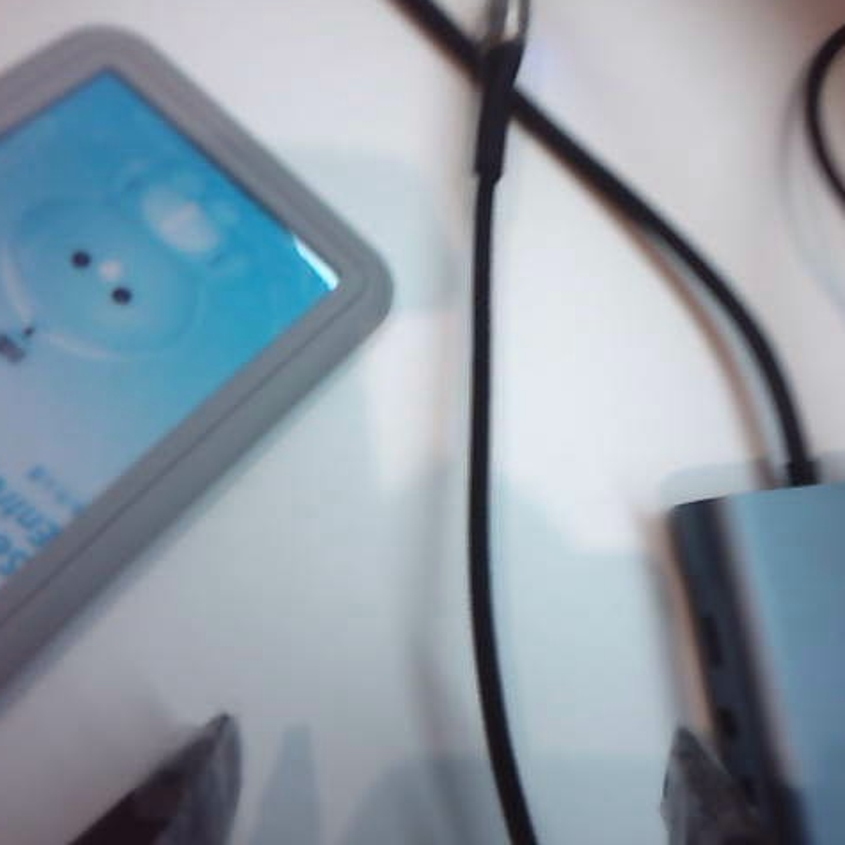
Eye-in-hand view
The remaining forward travel before the fingers are even with the phone is 5.5 centimetres.
Compared with the fingertips, the phone sits off to the side by 5.0 centimetres to the left.
In my own camera frame, to point at the phone I have to go up.
